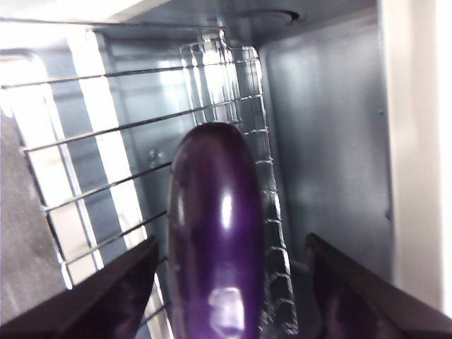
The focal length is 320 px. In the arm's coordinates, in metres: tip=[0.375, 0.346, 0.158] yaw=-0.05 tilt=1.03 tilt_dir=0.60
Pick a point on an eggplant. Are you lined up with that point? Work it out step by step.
Eggplant: at (215, 247)
Spot straight below the gripper: (234, 244)
Error right in the picture ≈ -0.012 m
Error up in the picture ≈ -0.001 m
Picture right, in the arm's axes = (cos(yaw), sin(yaw)) = (cos(-0.05), sin(-0.05)) = (0.999, -0.050)
Picture up, in the arm's axes = (-sin(yaw), cos(yaw)) = (0.050, 0.999)
Move = error right · picture right + error up · picture up = -0.012 · (0.999, -0.050) + (-0.001) · (0.050, 0.999) = (-0.012, 0.000) m
New position = tip + move = (0.375, 0.346) + (-0.012, 0.000) = (0.363, 0.346) m
Length of the move = √((-0.012)² + 0.000²) = 0.012 m
Lined up (within 0.02 m)? 0.012 < 0.02, so yes
